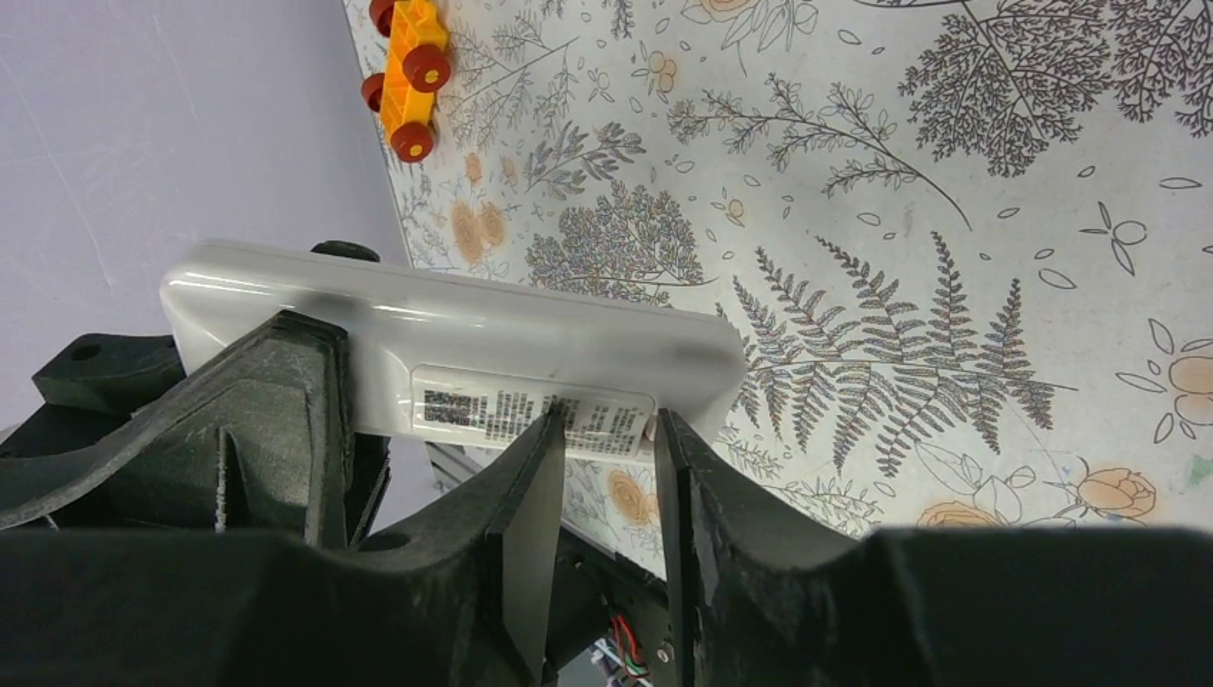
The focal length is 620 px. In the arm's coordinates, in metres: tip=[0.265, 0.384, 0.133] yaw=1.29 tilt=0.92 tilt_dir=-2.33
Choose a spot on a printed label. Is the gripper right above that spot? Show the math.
Printed label: pixel (478, 408)
Where the gripper would land: (609, 426)
Gap right in the image ≈ -0.019 m
Gap up in the image ≈ 0.006 m
Image right, in the arm's axes = (cos(yaw), sin(yaw)) = (cos(1.29), sin(1.29)) = (0.277, 0.961)
Image up, in the arm's axes = (-sin(yaw), cos(yaw)) = (-0.961, 0.277)
Move = gap right × image right + gap up × image up = -0.019 × (0.277, 0.961) + 0.006 × (-0.961, 0.277) = (-0.011, -0.017) m
Target = tip + move = (0.265, 0.384) + (-0.011, -0.017) = (0.254, 0.367) m
Distance to move = √((-0.011)² + (-0.017)²) = 0.02025 m
Lined up (within 0.02 m)? 0.02025 ≥ 0.02, so no
